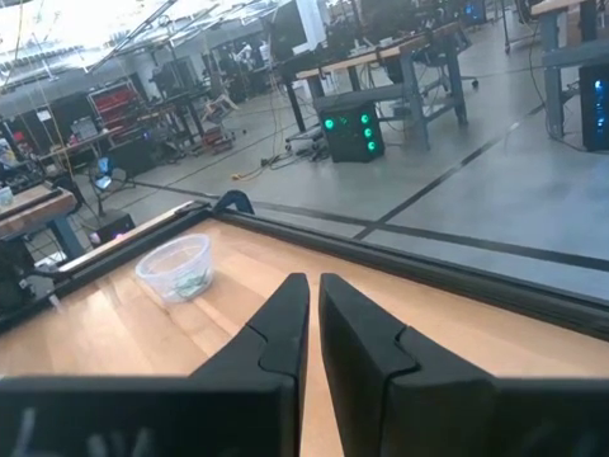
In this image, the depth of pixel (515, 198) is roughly 2.45m.
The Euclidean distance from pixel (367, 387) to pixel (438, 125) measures 4.02m.
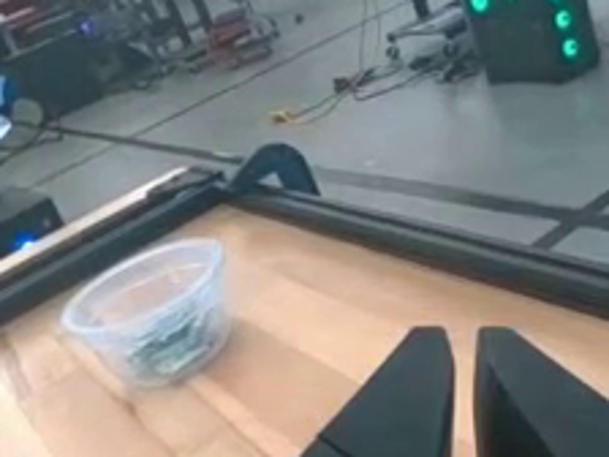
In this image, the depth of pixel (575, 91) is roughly 3.48m.
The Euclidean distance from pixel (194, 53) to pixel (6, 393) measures 4.28m.
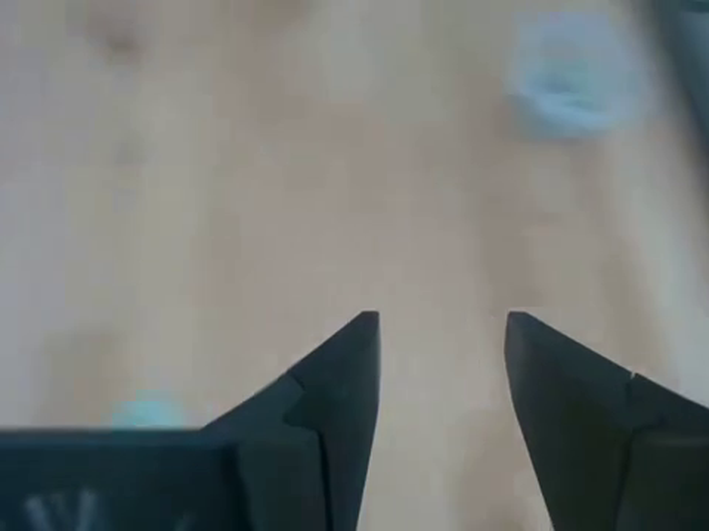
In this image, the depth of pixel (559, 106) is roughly 0.37m.
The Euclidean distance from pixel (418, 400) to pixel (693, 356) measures 0.23m.
